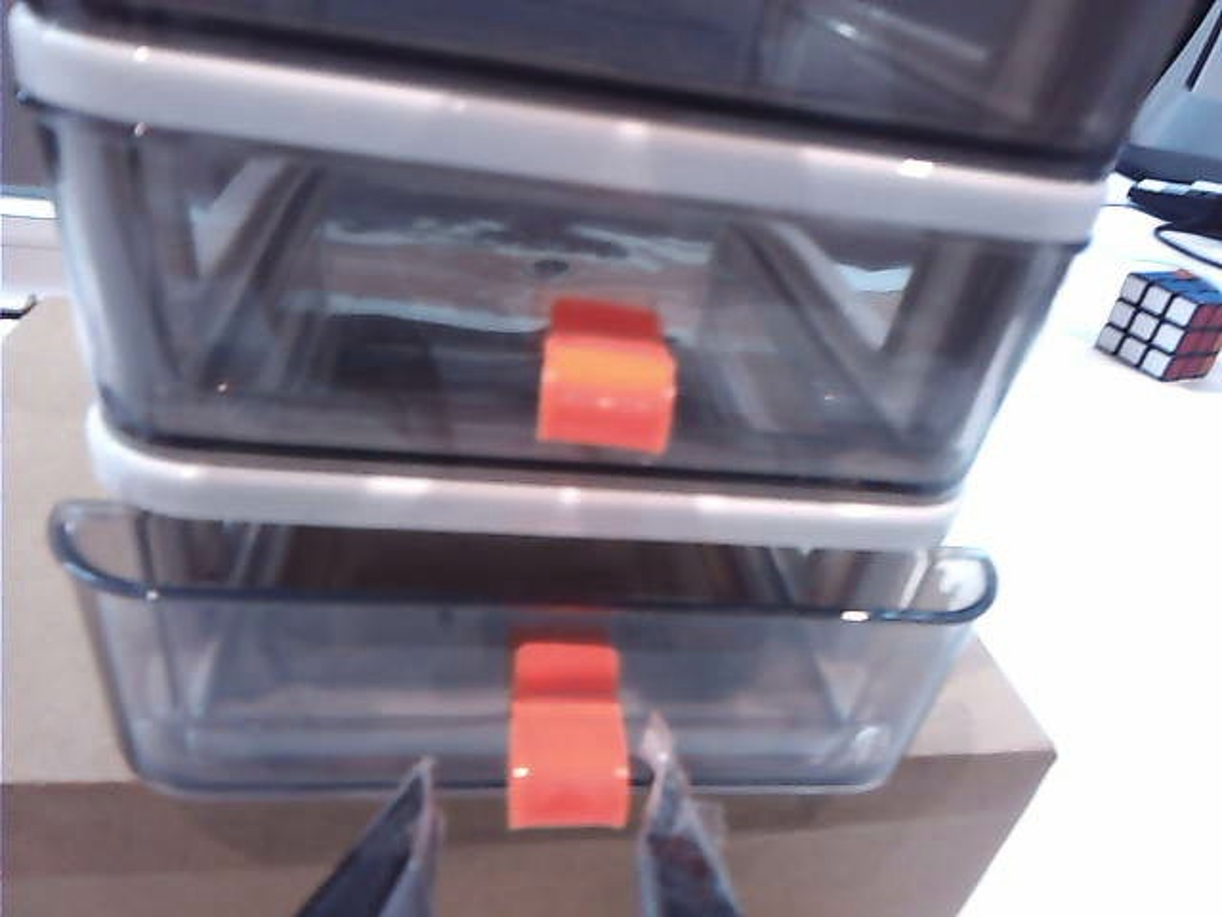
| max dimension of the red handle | 2.6 cm |
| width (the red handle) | 1.7 cm |
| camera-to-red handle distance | 12.1 cm |
